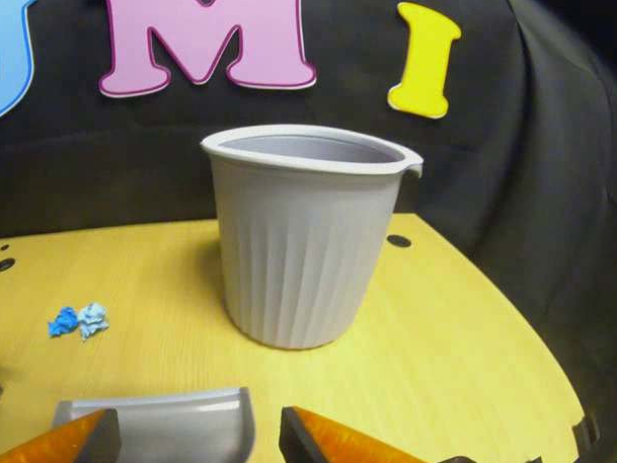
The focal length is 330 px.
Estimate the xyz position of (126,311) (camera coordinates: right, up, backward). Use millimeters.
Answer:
(-252, -127, -389)

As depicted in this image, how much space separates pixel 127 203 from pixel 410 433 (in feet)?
2.089

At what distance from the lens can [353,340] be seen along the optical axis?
0.394 m

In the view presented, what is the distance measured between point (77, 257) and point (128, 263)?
116 millimetres

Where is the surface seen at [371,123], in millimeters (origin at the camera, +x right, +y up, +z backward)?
(137, 237, -602)

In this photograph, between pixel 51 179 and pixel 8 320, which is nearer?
pixel 8 320

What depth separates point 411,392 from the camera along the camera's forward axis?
1.068 ft

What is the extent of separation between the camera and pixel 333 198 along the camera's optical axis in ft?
0.832

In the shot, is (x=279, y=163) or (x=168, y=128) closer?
(x=279, y=163)

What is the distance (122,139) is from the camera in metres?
0.482

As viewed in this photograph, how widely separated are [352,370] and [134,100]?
0.551 metres

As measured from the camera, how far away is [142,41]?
1.242 ft

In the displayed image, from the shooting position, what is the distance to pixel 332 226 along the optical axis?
10.60 inches

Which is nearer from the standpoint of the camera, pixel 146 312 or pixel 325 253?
pixel 325 253

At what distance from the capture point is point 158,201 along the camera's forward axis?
0.589 m

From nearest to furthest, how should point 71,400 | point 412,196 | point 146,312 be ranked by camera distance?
point 71,400 → point 146,312 → point 412,196

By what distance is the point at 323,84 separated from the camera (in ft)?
1.736

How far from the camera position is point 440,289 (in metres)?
0.525

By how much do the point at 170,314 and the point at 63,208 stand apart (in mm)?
375

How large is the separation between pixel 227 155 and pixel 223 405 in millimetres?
270

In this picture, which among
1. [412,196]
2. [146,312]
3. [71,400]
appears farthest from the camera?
[412,196]

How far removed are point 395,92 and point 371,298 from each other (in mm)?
434

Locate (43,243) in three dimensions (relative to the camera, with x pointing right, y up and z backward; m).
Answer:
(-0.554, -0.012, -0.520)
